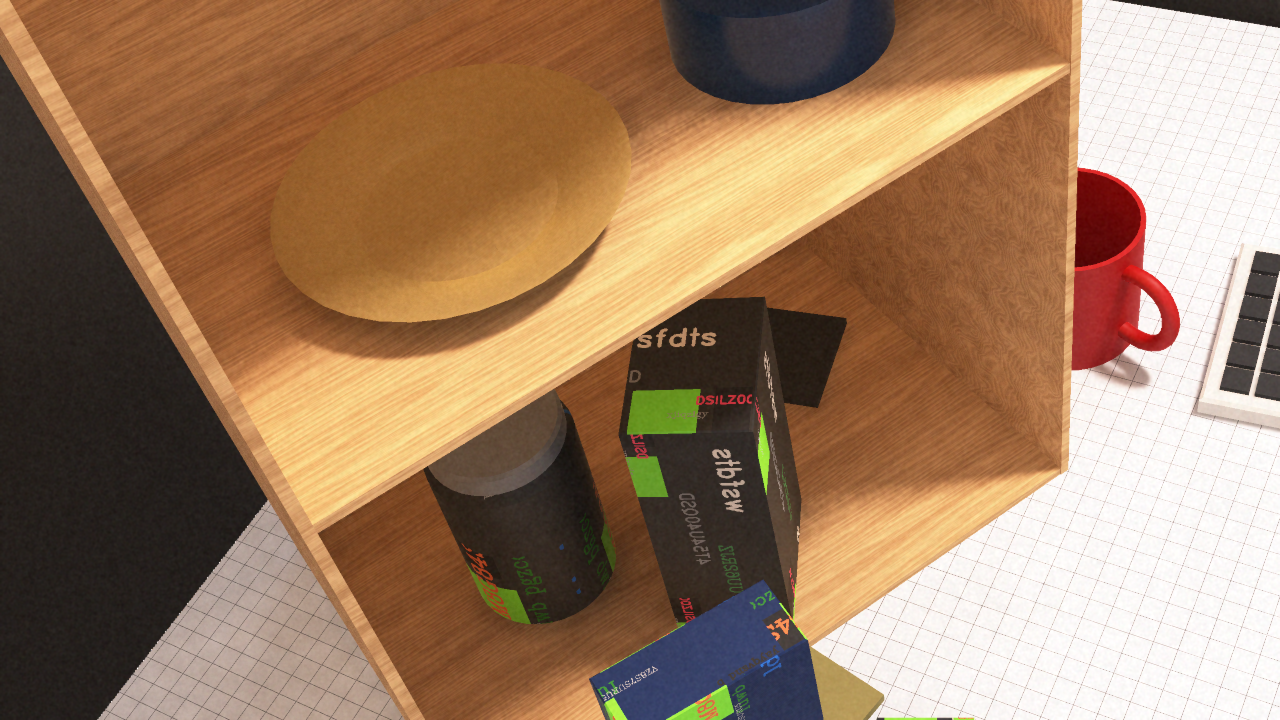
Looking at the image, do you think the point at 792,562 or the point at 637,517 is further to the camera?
the point at 637,517

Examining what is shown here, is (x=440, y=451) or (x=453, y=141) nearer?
(x=440, y=451)

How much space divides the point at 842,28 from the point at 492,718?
42.0 centimetres

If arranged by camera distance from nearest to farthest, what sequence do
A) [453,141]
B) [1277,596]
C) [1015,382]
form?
[453,141]
[1277,596]
[1015,382]

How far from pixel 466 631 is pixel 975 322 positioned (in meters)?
0.34

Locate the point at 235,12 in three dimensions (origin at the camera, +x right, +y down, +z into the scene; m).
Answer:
(-0.188, -0.161, 0.747)

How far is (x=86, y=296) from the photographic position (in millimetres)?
1216

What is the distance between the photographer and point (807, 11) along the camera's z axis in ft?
2.23

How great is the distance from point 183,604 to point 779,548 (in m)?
0.75

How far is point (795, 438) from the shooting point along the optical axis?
0.97 meters

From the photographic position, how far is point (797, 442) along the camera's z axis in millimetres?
964

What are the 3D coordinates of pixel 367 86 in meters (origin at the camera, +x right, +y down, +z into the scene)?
(-0.132, -0.132, 0.779)

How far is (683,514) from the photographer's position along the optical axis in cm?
81.0

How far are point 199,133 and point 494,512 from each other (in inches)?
9.35

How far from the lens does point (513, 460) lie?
0.81 metres

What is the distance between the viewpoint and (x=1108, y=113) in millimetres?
1107

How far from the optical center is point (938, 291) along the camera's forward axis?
3.059ft
